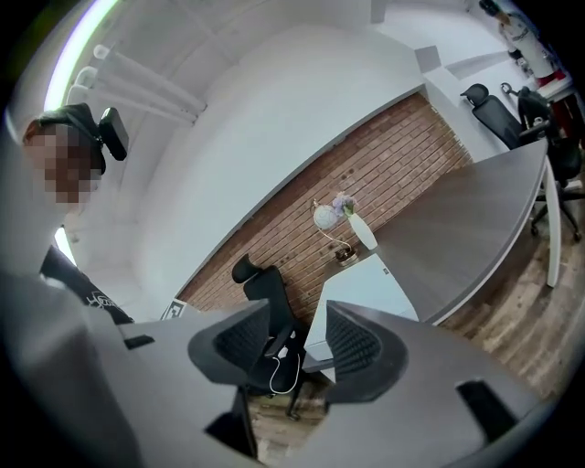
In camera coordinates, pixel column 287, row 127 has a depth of 88.1 cm.
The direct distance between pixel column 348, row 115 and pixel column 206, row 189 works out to 136.0 cm.
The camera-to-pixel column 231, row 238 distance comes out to 130.8 cm.
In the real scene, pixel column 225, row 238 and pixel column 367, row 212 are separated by 121.1 cm, point to point.
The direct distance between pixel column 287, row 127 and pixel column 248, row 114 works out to 44.1 cm.
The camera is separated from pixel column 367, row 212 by 93.2 cm.
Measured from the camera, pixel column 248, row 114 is 95.3 cm away.
